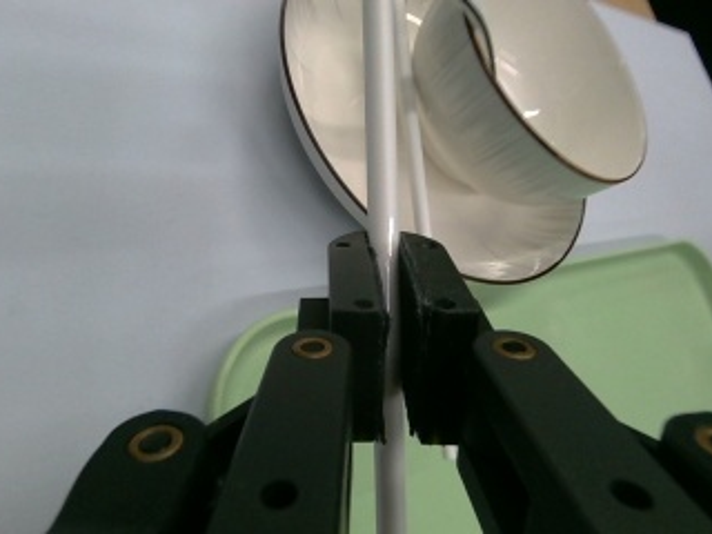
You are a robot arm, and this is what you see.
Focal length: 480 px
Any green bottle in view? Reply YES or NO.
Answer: NO.
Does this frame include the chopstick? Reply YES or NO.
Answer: YES.
